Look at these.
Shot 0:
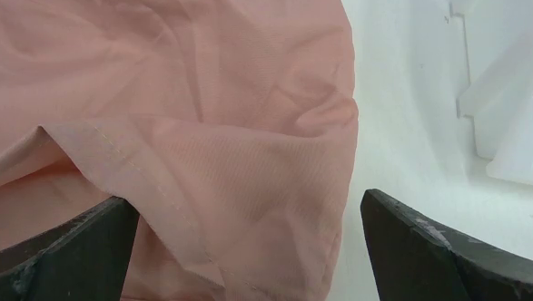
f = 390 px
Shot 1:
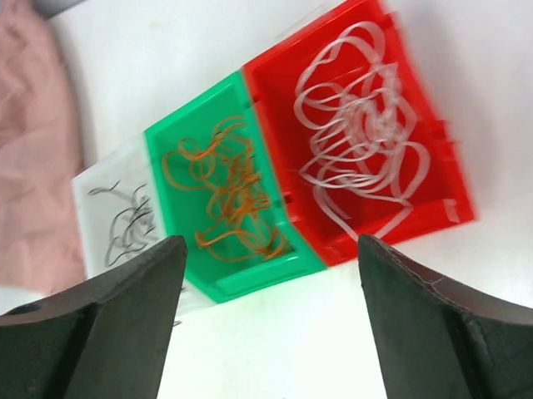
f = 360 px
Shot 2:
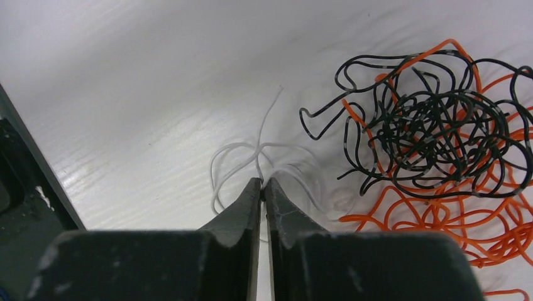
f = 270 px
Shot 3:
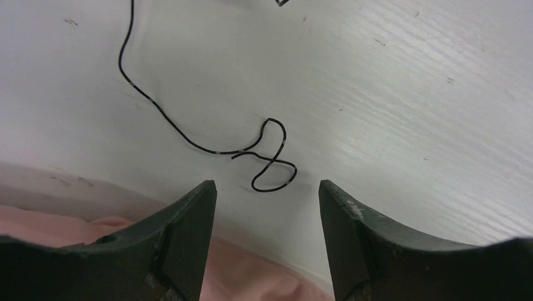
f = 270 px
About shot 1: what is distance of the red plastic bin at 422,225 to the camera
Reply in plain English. Estimated at 25.8 cm.
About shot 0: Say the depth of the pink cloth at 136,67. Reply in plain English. Around 22.1 cm.
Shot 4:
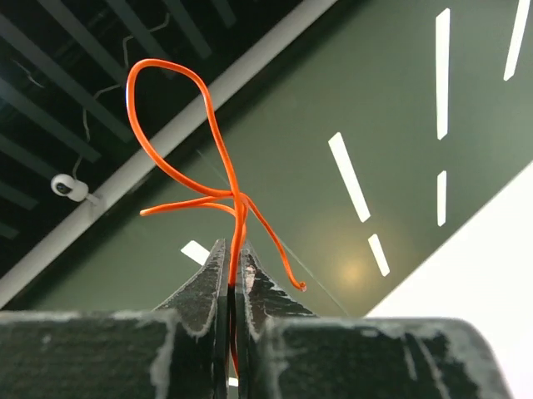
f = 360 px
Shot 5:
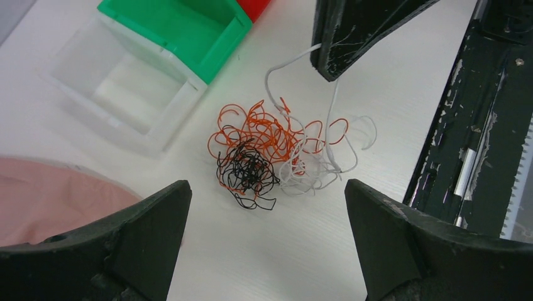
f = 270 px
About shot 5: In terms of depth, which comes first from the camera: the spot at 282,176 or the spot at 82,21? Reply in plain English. That's the spot at 282,176.
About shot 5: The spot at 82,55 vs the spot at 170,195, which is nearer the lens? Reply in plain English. The spot at 170,195 is nearer the lens.
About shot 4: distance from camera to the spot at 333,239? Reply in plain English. Maybe 139.0 cm.
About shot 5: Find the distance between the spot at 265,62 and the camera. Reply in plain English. Looks like 42.8 cm.
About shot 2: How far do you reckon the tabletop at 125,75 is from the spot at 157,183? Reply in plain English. Roughly 6.8 cm.
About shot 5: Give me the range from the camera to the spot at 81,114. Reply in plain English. Around 42.6 cm.
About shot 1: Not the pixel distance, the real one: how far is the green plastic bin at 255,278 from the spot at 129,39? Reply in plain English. Approximately 38.9 cm.
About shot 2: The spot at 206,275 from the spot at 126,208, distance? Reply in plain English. I'd say 16.2 cm.
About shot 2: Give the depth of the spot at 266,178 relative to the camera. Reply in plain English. It's 16.2 cm away.
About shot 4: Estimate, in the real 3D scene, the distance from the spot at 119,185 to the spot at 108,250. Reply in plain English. approx 26.8 cm
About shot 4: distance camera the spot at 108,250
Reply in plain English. The depth is 140.8 cm.
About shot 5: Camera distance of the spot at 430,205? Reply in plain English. Around 35.9 cm.
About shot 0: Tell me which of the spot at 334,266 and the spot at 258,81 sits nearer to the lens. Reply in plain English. Pretty sure it's the spot at 334,266.
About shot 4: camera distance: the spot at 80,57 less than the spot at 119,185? yes
